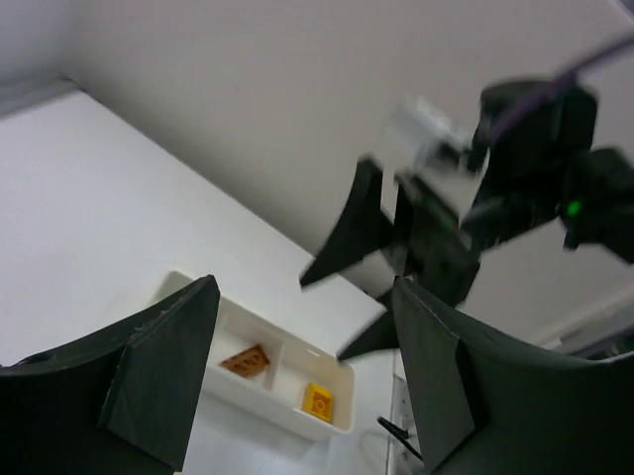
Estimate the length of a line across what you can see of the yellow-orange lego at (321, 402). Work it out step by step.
Actual size ≈ 4.0 cm
Endpoints: (305, 395), (332, 408)
Size in pixels = √((332 − 305)² + (408 − 395)²) = 30 px
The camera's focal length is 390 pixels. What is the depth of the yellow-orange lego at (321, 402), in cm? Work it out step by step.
Depth = focal length × actual size / size in pixels = 390 × 4.0 / 30 = 52.0 cm
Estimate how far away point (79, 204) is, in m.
0.507
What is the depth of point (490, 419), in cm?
6.6
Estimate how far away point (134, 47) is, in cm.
63.8
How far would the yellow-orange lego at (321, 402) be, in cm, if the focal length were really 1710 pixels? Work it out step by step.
Depth = focal length × actual size / size in pixels = 1710 × 4.0 / 30 = 228.0 cm
